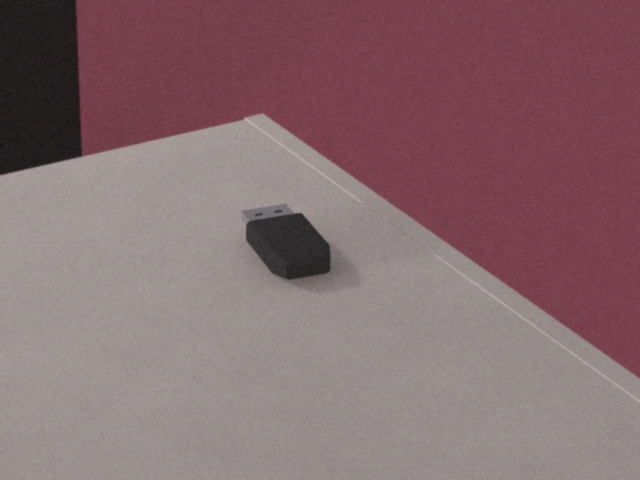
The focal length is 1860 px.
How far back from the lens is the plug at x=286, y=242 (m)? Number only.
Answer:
0.53
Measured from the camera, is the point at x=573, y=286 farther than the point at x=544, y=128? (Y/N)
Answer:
N
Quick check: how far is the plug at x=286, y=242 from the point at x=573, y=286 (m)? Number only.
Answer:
2.32
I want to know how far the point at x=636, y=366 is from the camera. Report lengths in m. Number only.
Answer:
2.62
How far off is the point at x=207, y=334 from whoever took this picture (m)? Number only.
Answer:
0.50
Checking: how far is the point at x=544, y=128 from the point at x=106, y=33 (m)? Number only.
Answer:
0.92
